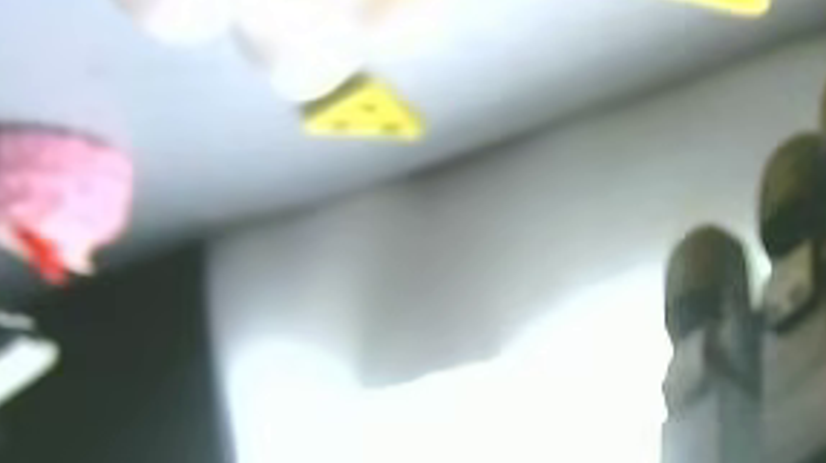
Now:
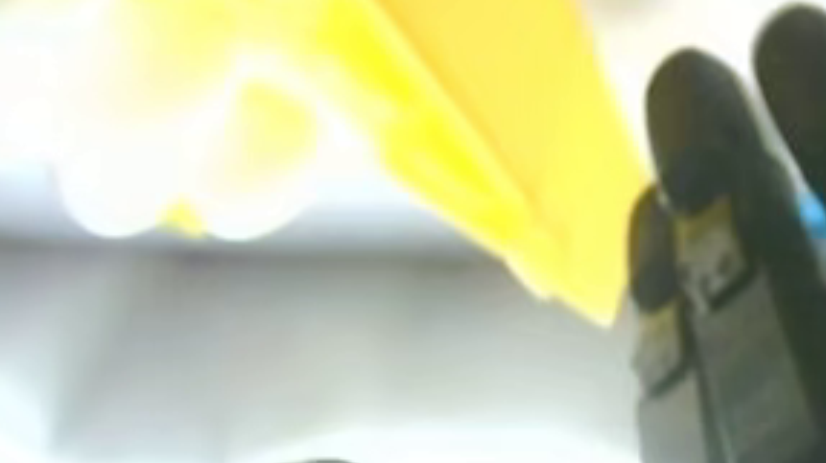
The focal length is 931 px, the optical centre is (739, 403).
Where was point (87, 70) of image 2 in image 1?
out of view
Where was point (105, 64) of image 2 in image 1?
out of view
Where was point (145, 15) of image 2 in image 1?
out of view
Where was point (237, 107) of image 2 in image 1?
out of view
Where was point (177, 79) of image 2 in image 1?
out of view
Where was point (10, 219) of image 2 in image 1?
[273, 187]
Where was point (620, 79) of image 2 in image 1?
out of view
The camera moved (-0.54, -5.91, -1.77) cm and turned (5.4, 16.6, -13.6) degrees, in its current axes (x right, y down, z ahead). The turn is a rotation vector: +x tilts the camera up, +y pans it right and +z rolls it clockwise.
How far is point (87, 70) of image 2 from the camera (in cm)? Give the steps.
Match in image 1: out of view, so can't triangulate
Depth ≈ 20.9 cm
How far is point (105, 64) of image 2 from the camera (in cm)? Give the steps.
Match in image 1: out of view, so can't triangulate
Depth ≈ 20.9 cm
